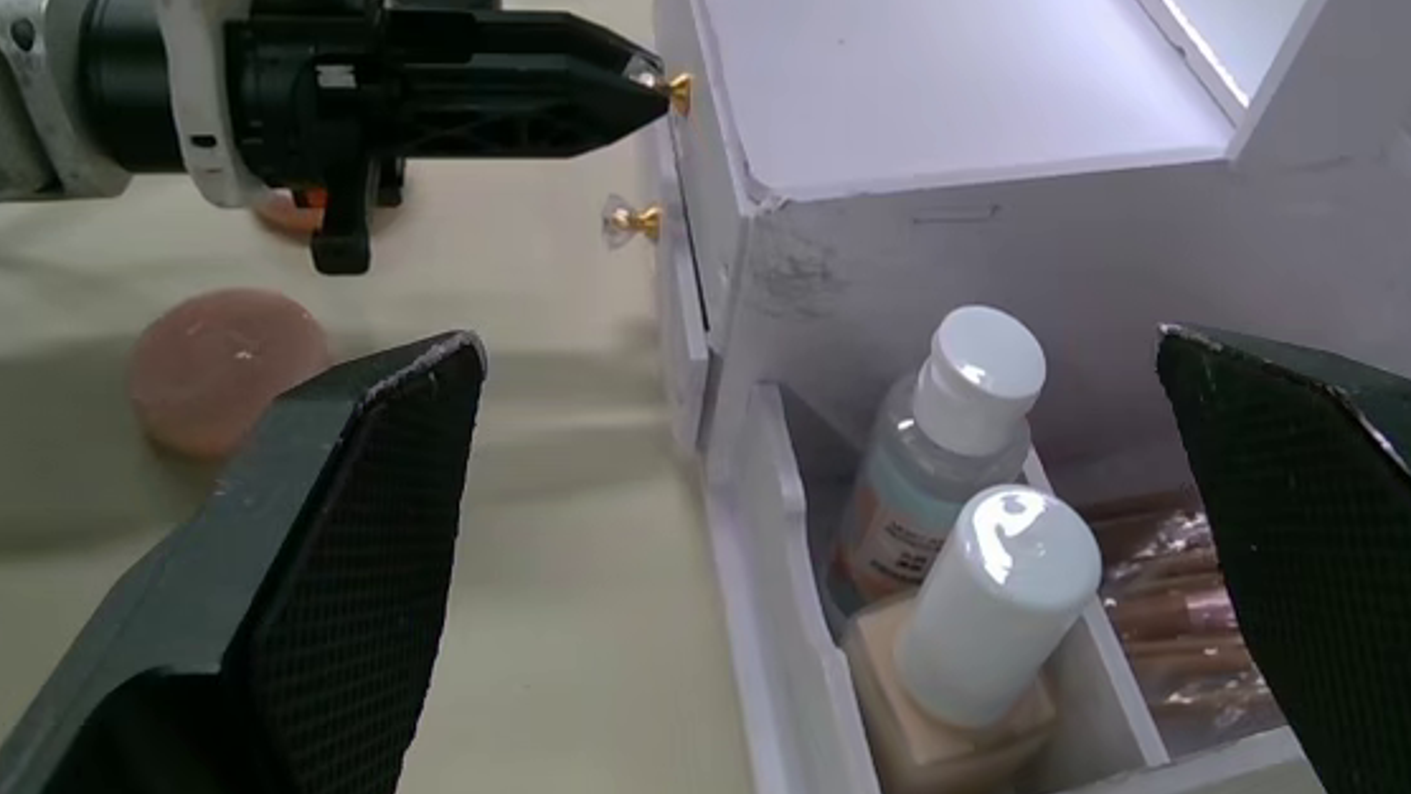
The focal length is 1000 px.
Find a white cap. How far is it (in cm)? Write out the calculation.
Location: (978, 386)
Edges: (954, 449), (1004, 316)
Size in the image = sqrt((1004 - 954)**2 + (449 - 316)**2) = 142 px
Physical size ~ 2.8 cm
Distance = focal length * physical size / size in the image = 1000 * 2.8 / 142 = 19.7 cm
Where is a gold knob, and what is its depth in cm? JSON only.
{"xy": [628, 221], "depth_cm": 32.1}
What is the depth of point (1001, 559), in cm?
16.2
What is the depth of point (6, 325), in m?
0.30
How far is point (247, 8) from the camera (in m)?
0.23
